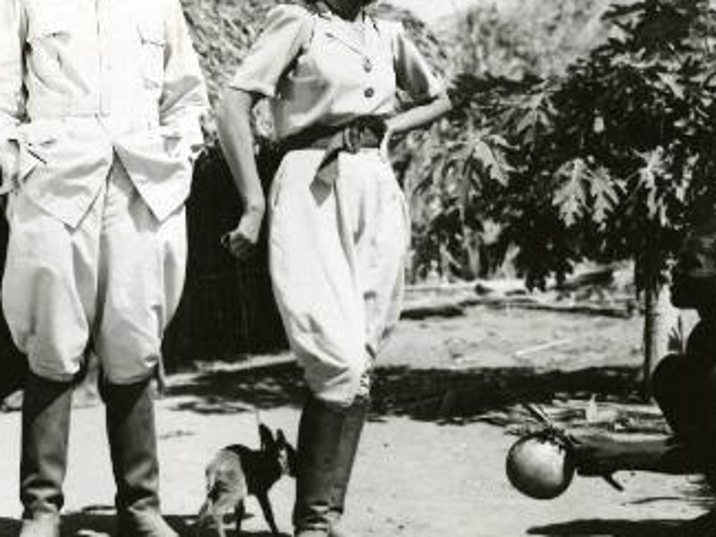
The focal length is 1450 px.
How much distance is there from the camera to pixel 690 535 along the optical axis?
164 inches

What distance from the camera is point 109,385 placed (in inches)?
157

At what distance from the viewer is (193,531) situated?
4262 millimetres

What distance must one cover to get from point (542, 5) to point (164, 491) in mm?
15534

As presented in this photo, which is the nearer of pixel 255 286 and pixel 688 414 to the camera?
pixel 688 414

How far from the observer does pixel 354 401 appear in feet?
12.9

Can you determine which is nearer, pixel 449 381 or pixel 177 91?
pixel 177 91

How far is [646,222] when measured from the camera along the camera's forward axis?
263 inches

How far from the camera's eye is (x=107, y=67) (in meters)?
3.90

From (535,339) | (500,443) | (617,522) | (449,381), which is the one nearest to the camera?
(617,522)

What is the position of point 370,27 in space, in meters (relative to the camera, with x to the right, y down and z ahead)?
(0.03, -0.69, 4.16)

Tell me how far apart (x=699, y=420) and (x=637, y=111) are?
298 cm

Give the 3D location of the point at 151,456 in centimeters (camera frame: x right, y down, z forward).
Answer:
(-57, 52, 403)

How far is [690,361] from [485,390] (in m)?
3.90

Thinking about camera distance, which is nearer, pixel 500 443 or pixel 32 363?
pixel 32 363

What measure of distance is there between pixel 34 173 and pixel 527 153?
343 centimetres

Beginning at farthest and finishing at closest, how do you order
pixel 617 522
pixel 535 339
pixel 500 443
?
pixel 535 339 → pixel 500 443 → pixel 617 522

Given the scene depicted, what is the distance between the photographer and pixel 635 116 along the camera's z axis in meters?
6.69

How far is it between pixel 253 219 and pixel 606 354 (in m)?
5.86

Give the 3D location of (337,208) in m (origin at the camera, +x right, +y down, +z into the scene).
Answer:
(-0.06, -0.16, 3.99)

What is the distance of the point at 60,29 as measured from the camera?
385 centimetres

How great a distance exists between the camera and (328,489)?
3.91 m

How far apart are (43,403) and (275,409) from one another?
3746mm
